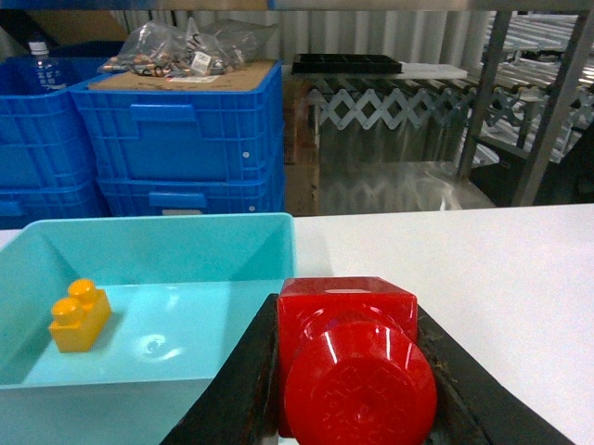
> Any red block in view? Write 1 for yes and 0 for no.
1
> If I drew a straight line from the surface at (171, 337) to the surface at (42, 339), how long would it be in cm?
about 14.2 cm
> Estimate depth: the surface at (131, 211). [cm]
about 72.2 cm
